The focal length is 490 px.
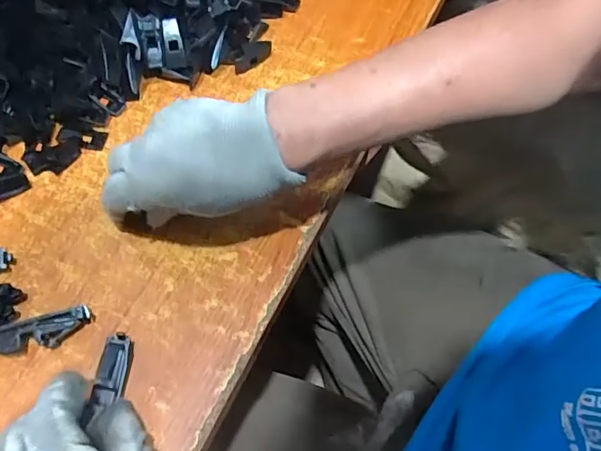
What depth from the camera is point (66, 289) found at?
1.114 ft

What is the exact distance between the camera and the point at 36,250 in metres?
0.35

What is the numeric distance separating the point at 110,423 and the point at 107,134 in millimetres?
237

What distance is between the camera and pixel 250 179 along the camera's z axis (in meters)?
0.30

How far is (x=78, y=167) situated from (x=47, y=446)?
232mm

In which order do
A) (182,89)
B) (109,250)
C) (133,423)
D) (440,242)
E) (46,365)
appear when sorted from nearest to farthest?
1. (133,423)
2. (46,365)
3. (109,250)
4. (182,89)
5. (440,242)

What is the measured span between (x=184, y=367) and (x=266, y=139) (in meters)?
0.16

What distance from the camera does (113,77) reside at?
0.41 m

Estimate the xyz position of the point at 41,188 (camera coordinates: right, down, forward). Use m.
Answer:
(-0.207, -0.030, 0.379)

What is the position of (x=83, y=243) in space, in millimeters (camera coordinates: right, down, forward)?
(-162, 14, 356)

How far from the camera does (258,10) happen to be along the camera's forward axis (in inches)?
18.40

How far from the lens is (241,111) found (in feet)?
0.99

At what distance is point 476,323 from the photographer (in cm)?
43.5

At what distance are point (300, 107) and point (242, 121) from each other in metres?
0.04

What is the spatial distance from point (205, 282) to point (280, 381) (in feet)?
0.49

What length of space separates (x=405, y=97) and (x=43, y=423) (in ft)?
0.88

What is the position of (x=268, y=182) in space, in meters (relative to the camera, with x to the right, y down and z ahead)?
(-0.020, -0.026, 0.301)

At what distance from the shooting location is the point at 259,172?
0.977 feet

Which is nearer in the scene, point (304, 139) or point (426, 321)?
point (304, 139)

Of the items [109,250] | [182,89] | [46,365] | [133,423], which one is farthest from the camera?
[182,89]

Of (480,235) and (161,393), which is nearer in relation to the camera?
(161,393)

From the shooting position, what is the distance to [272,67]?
0.45 m

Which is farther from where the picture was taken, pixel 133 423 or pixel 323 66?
pixel 323 66
